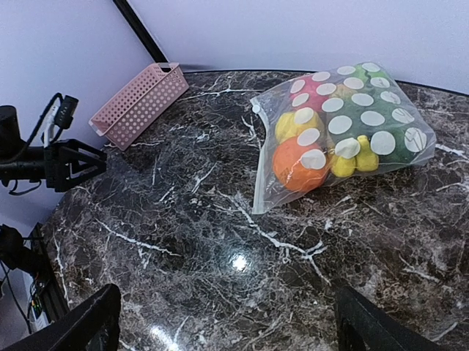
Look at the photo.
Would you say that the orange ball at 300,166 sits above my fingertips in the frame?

yes

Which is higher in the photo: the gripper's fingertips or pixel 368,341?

the gripper's fingertips

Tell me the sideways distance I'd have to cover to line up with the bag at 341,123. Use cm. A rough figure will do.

13 cm right

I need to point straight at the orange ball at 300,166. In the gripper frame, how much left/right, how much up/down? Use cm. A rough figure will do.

8 cm right / 2 cm down

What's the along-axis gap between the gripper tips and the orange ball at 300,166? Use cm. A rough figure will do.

19 cm

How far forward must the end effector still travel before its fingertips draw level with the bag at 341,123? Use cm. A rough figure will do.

21 cm

